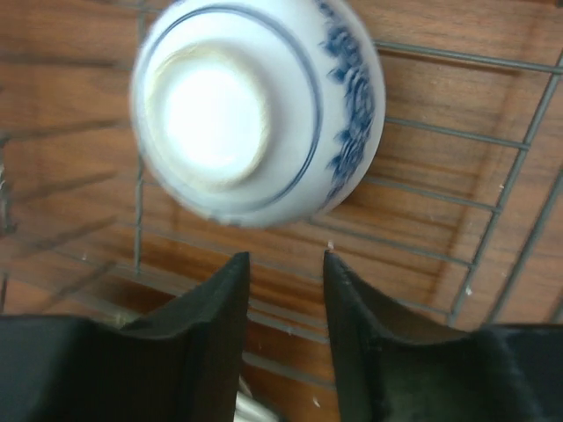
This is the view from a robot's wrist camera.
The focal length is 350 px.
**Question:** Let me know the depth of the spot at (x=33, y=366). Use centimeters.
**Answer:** 3.1 cm, roughly.

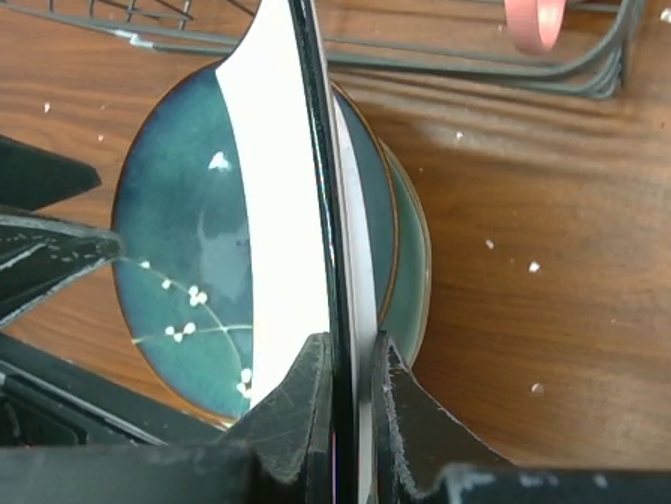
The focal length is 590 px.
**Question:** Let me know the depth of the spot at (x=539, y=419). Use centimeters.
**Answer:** 30.3 cm, roughly.

